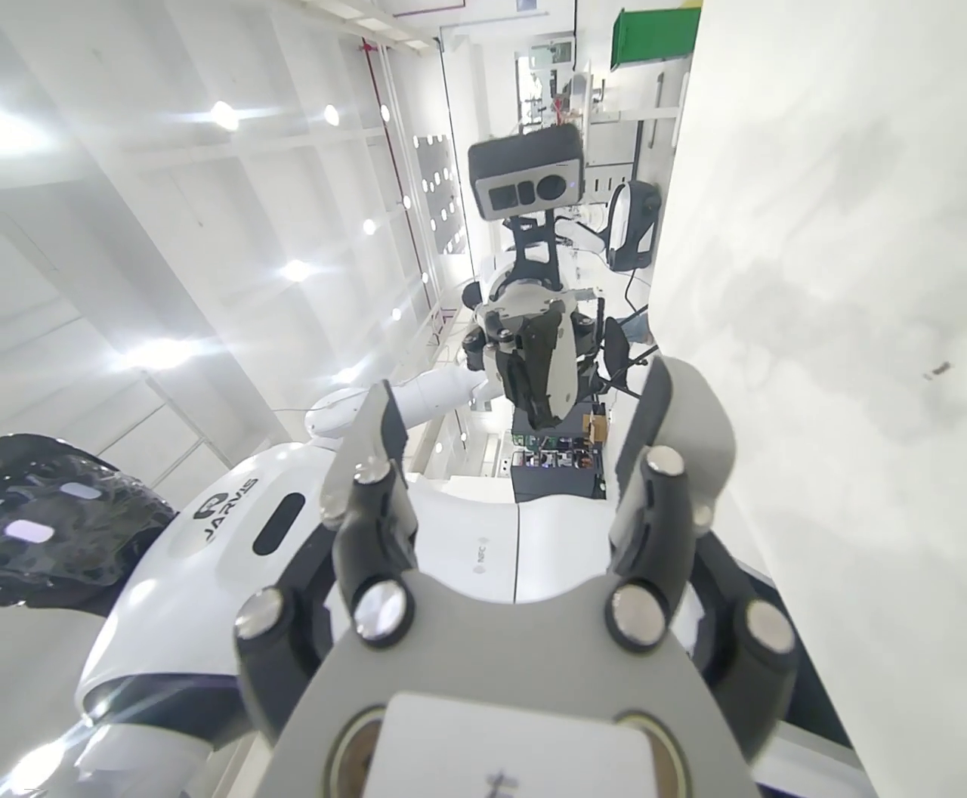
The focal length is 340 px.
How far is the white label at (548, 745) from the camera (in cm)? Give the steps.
True size ≈ 3.7 cm
Endpoints: (378, 745), (649, 745)
Size in pixels = 649 - 378 = 271 px
Distance = focal length × true size / size in pixels = 340 × 3.7 / 271 = 4.6 cm
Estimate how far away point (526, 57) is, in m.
5.048
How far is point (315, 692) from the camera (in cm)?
5.2
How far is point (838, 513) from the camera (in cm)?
20.8
